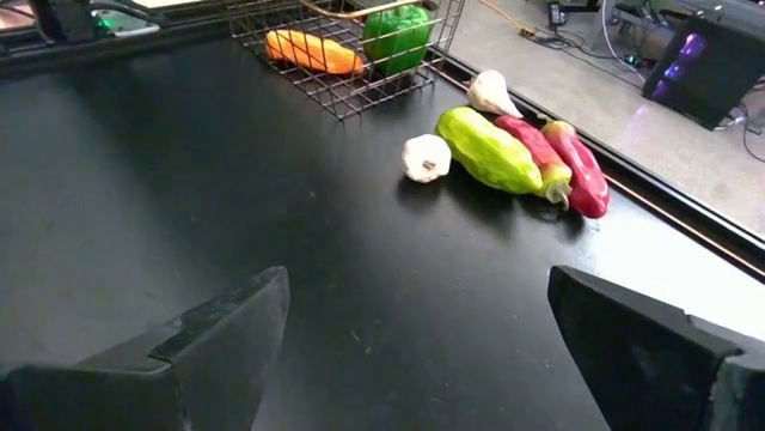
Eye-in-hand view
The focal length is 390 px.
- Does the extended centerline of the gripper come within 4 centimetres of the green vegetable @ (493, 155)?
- no
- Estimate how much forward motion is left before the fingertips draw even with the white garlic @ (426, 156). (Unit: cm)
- 25.3 centimetres
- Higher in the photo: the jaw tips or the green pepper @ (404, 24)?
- the green pepper @ (404, 24)
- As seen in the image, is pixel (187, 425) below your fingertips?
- yes
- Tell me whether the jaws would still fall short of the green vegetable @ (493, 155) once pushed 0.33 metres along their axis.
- no
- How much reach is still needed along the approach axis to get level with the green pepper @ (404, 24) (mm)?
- 399 millimetres
